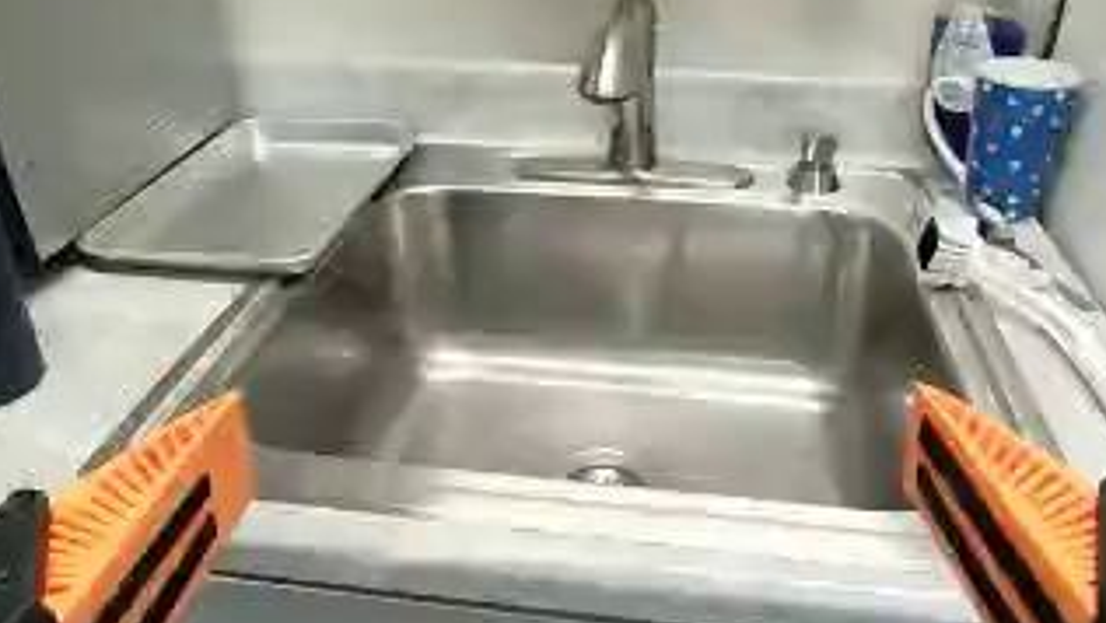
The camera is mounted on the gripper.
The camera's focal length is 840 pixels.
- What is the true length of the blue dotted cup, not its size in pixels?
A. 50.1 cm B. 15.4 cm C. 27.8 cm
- B
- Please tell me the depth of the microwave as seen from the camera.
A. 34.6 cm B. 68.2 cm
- B
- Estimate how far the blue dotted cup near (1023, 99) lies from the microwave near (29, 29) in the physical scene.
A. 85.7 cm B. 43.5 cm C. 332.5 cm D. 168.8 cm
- A
